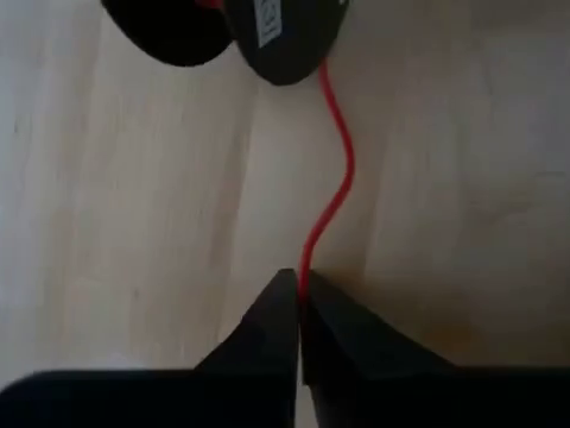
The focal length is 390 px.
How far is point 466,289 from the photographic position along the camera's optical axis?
93mm

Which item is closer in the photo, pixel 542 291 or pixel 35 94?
pixel 542 291

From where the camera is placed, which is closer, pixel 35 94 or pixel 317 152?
pixel 317 152

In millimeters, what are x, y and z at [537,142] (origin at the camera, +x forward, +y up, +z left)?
(88, 16, -56)

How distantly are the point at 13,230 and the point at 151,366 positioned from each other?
0.369 ft

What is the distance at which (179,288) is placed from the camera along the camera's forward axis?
0.438 ft

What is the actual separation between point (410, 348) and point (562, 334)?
44 mm

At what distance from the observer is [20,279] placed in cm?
18.2

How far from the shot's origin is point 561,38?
87 mm

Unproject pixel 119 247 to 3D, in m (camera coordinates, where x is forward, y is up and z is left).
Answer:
(0.149, -0.014, 0.066)

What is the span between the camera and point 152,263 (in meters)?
0.140

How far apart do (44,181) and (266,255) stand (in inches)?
4.97

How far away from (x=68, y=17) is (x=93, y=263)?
0.377ft

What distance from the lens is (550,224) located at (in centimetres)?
8.6

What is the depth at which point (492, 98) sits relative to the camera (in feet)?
0.302

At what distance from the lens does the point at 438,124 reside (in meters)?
0.097

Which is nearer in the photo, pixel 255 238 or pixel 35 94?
pixel 255 238

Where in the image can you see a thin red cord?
(349, 167)
